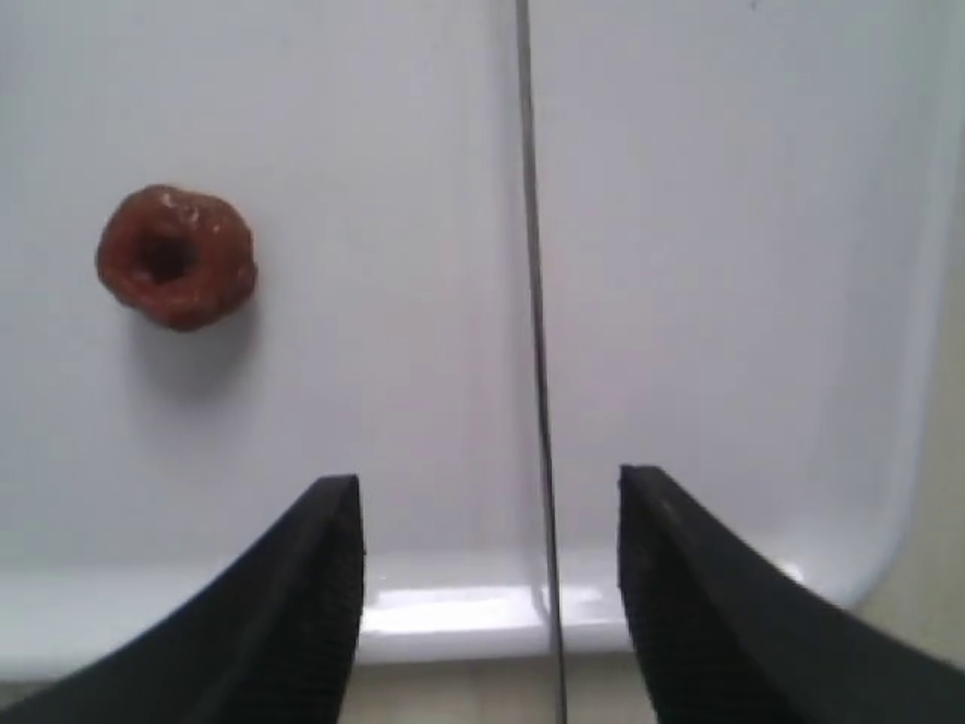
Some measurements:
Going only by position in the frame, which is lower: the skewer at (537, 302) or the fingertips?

The fingertips

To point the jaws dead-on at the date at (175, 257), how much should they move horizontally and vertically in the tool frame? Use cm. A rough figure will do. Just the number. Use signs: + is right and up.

-5, 4

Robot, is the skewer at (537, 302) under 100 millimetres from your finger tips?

Yes

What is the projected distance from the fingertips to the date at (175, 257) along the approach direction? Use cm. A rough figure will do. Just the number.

2

